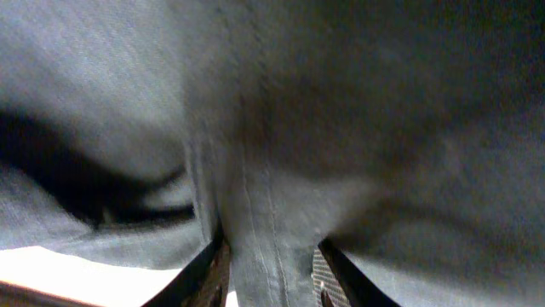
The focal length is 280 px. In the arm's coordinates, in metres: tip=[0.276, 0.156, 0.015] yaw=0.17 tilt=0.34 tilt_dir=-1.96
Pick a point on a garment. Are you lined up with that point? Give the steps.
Garment: pixel (286, 123)
Going straight down, the gripper lands at: (273, 234)
Gap right in the image ≈ 0.001 m
Gap up in the image ≈ 0.041 m
Image right, in the arm's axes = (cos(yaw), sin(yaw)) = (cos(0.17), sin(0.17)) = (0.986, 0.169)
Image up, in the arm's axes = (-sin(yaw), cos(yaw)) = (-0.169, 0.986)
Move = gap right × image right + gap up × image up = 0.001 × (0.986, 0.169) + 0.041 × (-0.169, 0.986) = (-0.006, 0.041) m
Target = tip + move = (0.276, 0.156) + (-0.006, 0.041) = (0.270, 0.197) m
Length of the move = √((-0.006)² + 0.041²) = 0.041 m
Lined up (within 0.02 m)? 0.041 ≥ 0.02, so no
